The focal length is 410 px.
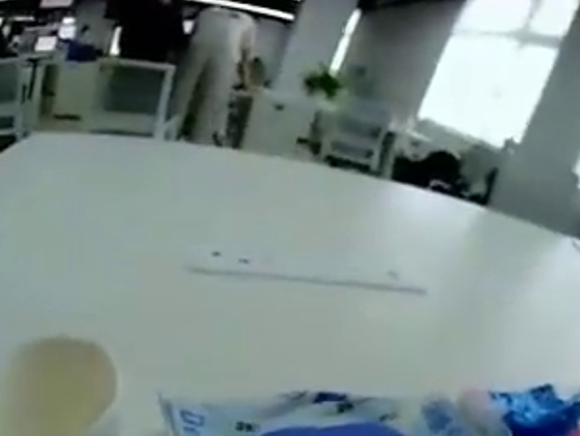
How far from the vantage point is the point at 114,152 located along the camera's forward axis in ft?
2.536

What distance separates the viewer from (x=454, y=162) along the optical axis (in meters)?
2.522

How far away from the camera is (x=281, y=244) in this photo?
527mm

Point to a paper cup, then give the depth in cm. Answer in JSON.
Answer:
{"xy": [52, 421], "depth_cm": 14.9}

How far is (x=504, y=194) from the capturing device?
1.337 metres

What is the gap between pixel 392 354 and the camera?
0.351 meters

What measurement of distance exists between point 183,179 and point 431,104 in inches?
150.30

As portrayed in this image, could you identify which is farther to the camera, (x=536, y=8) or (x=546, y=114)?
(x=536, y=8)

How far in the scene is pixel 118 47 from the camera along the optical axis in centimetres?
251.4

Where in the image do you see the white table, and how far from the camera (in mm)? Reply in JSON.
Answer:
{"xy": [210, 214], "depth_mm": 571}

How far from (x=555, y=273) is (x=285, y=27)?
18.757ft

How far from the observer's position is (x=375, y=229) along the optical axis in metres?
0.672

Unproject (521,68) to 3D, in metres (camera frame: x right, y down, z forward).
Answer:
(1.804, -1.382, 2.893)

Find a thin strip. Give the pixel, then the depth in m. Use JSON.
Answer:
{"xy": [306, 271], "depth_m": 0.469}

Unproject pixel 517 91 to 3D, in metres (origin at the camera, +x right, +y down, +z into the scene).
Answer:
(1.768, -1.158, 2.907)

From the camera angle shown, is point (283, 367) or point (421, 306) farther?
point (421, 306)

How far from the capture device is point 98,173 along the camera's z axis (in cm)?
64.5

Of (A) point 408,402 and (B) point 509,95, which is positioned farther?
(B) point 509,95

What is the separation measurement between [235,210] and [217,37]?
87.04 inches

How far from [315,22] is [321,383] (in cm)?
563.1
